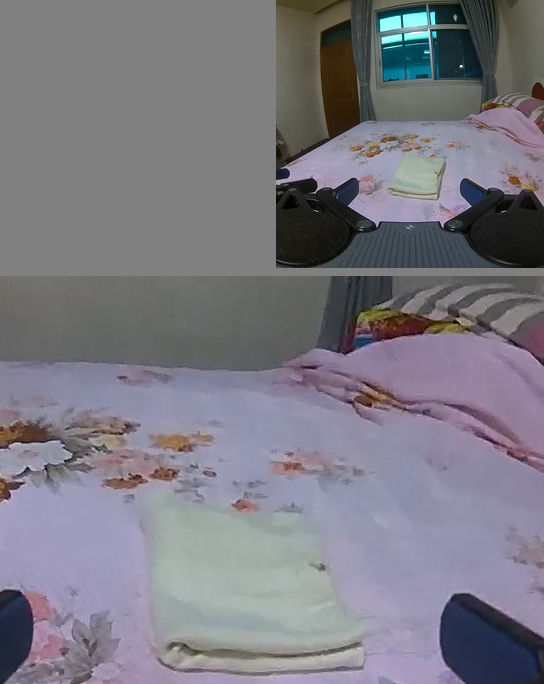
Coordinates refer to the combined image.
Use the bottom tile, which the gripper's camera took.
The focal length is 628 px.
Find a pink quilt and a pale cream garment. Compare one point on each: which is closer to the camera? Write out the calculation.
Pink quilt: pixel (467, 392), depth ≈ 113.4 cm
Pale cream garment: pixel (248, 590), depth ≈ 57.8 cm
Comparison: 57.8 < 113.4
Closer: pale cream garment
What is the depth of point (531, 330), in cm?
118.5
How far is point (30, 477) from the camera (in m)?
0.81
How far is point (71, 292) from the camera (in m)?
2.07
